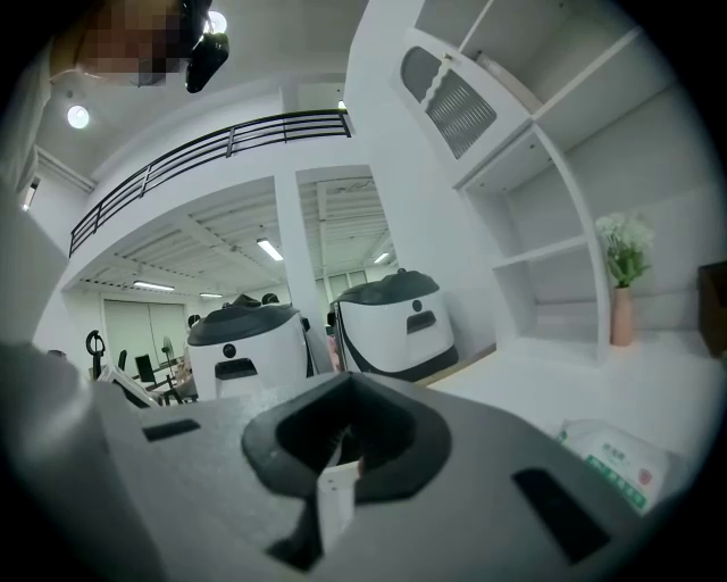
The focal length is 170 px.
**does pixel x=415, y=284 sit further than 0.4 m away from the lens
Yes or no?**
Yes

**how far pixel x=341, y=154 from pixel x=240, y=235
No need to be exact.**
Around 2.1 m, point to point.

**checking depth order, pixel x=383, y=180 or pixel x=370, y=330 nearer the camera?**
Pixel x=370, y=330, I think.

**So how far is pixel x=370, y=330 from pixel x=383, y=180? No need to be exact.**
1.4 m

